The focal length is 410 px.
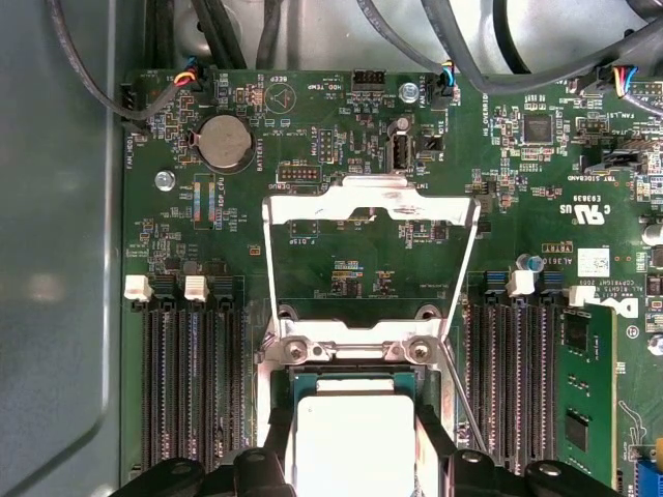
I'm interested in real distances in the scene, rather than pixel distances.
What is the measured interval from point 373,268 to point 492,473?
81mm

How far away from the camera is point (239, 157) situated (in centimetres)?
15.3

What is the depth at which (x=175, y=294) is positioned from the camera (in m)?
0.145

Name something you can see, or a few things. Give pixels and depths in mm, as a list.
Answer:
- cpu (352, 446): 146 mm
- thin lever (466, 405): 156 mm
- green module (585, 384): 139 mm

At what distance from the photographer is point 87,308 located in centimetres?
13.9

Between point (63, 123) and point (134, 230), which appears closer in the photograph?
point (63, 123)

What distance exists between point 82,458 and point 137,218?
3.34 inches

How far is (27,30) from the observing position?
0.359ft

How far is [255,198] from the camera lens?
159mm

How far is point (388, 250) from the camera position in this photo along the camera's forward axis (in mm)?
160

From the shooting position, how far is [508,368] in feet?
0.515

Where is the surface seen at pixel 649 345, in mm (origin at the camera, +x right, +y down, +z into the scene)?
(127, 37, 162)

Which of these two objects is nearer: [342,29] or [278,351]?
[278,351]

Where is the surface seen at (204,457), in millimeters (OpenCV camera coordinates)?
(-47, 78, 155)

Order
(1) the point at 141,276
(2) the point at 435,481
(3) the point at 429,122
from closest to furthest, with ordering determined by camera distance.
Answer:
1. (2) the point at 435,481
2. (1) the point at 141,276
3. (3) the point at 429,122

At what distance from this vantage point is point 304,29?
176 millimetres

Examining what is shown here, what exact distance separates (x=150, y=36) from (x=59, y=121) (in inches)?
2.75

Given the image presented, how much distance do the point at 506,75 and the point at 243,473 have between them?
0.168 metres
